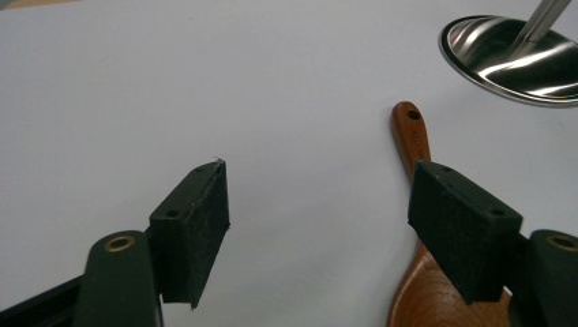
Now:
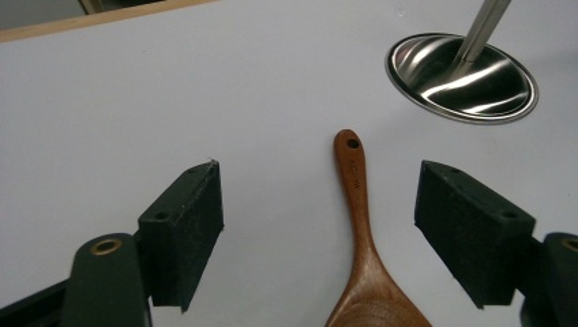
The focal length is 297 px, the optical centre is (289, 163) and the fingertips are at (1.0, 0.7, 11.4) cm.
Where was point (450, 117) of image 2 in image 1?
[511, 98]
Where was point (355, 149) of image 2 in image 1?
[416, 120]
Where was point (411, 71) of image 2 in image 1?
[466, 48]
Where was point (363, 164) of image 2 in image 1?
[425, 135]
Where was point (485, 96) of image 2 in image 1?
[551, 78]
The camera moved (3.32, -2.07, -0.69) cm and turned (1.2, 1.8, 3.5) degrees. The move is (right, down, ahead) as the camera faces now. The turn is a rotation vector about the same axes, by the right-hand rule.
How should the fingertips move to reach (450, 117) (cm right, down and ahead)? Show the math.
Same point in image 1: (511, 98)
Lens distortion: small
With the camera's turn undone = (511, 98) rotated by (-1.2, -1.8, -3.5) degrees = (492, 93)
Shift in x = 492 - 450 = 42 px
Pixels from centre = 492 - 289 = 203 px
Depth = (focal length * move right - pixels from centre * move ahead) / shift = (297 * 3.32 - 203 * (-0.69)) / 42 = (986.04 - (-140.07)) / 42 = 1126.11 / 42 = 26.8 cm
Right of the camera = (x - centre x) * depth / focal length = (450 - 289) * 26.8 / 297 = 14.5 cm
Down from the camera = (y - centre y) * depth / focal length = (117 - 163) * 26.8 / 297 = -4.2 cm
From the fingertips = (right, down, depth) - fingertips = (14.5, -4.2, 26.8) - (1.0, 0.7, 11.4) = (13.5, -4.9, 15.4) cm
Would closing now pinch that exact spot? no
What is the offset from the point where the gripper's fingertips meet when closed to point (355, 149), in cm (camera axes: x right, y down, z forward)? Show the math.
Same point in image 1: (416, 120)
Lens distortion: small
With the camera's turn undone = (416, 120) rotated by (-1.2, -1.8, -3.5) degrees = (402, 120)
Shift in x = 402 - 355 = 47 px
Pixels from centre = 402 - 289 = 113 px
Depth = (focal length * move right - pixels from centre * move ahead) / shift = (297 * 3.32 - 113 * (-0.69)) / 47 = (986.04 - (-77.97)) / 47 = 1064.01 / 47 = 22.6 cm
Right of the camera = (x - centre x) * depth / focal length = (355 - 289) * 22.6 / 297 = 5.0 cm
Down from the camera = (y - centre y) * depth / focal length = (149 - 163) * 22.6 / 297 = -1.1 cm
From the fingertips = (right, down, depth) - fingertips = (5.0, -1.1, 22.6) - (1.0, 0.7, 11.4) = (4.0, -1.8, 11.2) cm
Would closing now pinch that exact spot? no
